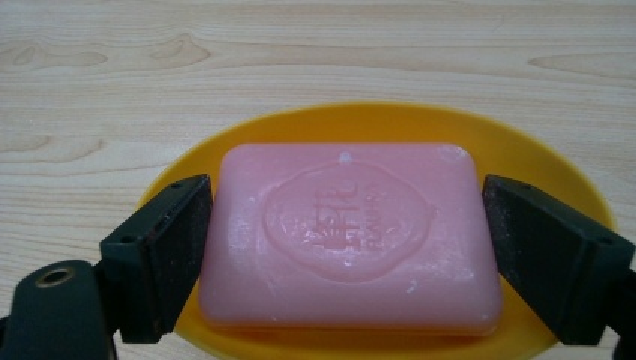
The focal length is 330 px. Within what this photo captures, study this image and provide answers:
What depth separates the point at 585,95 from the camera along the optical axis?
0.509 ft

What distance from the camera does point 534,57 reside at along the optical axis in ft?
0.55

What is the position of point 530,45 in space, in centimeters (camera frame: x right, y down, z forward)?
(11.1, -7.0, 16.9)

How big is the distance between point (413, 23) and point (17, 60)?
246 mm

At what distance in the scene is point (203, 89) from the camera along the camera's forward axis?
181 millimetres

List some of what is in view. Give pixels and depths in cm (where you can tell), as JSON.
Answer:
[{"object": "pink soap bar", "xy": [348, 237]}, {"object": "wooden table", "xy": [113, 83], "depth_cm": 19.0}, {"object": "yellow oval dish", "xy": [540, 176]}]

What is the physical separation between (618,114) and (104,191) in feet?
0.82

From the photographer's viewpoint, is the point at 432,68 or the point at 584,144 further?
the point at 432,68

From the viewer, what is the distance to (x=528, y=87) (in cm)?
16.0

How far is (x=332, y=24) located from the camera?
18.9 cm

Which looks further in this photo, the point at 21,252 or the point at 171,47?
the point at 171,47

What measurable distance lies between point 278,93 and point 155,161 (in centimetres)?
7.3

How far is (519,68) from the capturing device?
16.5cm

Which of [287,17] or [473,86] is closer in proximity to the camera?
[473,86]

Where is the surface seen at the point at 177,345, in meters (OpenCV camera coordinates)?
(-0.056, 0.066, 0.130)

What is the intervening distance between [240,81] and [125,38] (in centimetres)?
8.9

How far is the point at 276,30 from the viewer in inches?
7.56

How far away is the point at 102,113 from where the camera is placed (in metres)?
0.18
